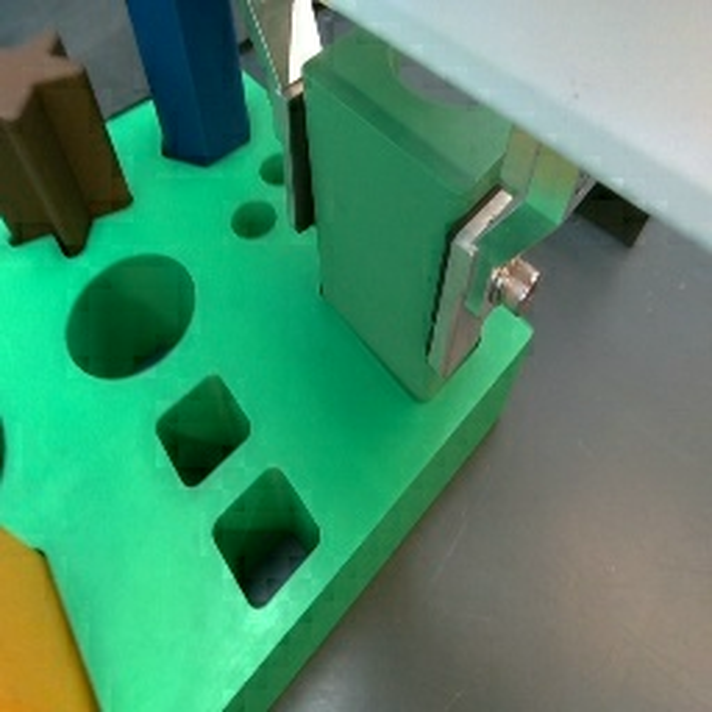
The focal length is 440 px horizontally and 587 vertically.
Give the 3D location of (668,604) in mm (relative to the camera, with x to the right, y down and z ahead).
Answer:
(130, 74, 174)

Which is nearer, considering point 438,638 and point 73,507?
point 73,507

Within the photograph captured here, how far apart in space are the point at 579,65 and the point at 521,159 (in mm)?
31

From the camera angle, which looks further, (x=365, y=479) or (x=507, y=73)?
(x=365, y=479)

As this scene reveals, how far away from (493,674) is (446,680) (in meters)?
0.018

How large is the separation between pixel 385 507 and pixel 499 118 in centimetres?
9.1

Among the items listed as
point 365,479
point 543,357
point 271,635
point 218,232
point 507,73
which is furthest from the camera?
point 543,357

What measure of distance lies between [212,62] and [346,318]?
0.360 feet

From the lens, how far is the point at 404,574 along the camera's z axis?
18.0 centimetres

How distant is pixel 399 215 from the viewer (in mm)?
123

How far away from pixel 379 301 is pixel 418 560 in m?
0.087

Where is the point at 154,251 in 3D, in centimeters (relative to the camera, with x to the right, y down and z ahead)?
(-8.6, -3.6, 19.2)

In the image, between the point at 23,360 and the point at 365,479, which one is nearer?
the point at 365,479

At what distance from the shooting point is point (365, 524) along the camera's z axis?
137 millimetres

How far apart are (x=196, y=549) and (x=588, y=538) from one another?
16.0cm

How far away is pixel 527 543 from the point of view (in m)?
0.186

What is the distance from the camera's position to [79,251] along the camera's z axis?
191mm

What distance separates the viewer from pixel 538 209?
93 mm

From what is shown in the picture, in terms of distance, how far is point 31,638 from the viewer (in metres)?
0.102

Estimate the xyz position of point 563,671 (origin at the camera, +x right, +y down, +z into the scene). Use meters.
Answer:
(0.082, 0.089, 0.163)

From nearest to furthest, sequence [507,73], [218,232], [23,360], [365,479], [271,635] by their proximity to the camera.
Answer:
[507,73] → [271,635] → [365,479] → [23,360] → [218,232]

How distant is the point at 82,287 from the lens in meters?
0.182

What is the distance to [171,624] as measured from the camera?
0.121m
